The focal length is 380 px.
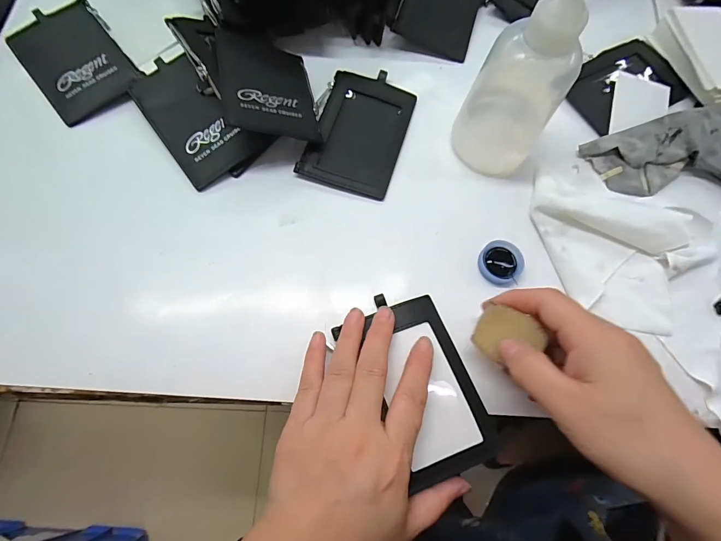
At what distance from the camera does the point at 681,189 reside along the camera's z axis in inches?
12.28

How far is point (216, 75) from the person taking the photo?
282 mm

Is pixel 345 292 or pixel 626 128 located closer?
pixel 345 292

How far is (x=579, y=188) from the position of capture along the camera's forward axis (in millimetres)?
301

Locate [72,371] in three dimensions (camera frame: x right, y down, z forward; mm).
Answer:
(-317, 111, 414)

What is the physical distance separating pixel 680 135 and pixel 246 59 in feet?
1.188

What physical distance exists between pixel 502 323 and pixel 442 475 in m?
0.097

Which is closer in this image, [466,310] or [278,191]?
[466,310]

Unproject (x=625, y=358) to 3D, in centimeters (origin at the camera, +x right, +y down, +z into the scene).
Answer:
(12.5, 4.1, 17.8)

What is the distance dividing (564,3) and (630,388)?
20.2 centimetres

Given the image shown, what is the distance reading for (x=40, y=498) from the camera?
0.905 meters

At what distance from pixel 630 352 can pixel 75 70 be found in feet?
1.426

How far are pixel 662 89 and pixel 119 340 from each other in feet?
2.071

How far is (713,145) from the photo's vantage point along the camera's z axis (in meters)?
0.316

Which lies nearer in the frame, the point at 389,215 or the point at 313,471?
the point at 313,471

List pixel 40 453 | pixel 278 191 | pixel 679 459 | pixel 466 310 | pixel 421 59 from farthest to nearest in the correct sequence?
pixel 40 453 → pixel 421 59 → pixel 278 191 → pixel 466 310 → pixel 679 459

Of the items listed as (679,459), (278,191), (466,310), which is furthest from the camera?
(278,191)

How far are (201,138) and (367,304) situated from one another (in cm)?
18.4

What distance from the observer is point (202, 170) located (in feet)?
0.962

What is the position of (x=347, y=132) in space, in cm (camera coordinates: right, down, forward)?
(-1.1, -11.4, 31.2)

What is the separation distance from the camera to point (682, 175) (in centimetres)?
31.7

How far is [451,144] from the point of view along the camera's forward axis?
0.318m

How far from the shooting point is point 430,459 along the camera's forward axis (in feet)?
0.732
